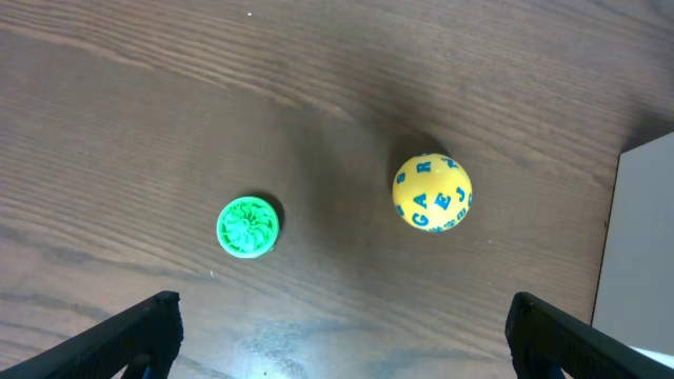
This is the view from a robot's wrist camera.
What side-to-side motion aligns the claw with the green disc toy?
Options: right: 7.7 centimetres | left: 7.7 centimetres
left: 7.7 centimetres

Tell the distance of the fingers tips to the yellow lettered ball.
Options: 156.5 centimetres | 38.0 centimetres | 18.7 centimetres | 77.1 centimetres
18.7 centimetres

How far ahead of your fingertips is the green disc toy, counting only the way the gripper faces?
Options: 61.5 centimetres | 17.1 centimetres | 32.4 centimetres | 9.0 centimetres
17.1 centimetres

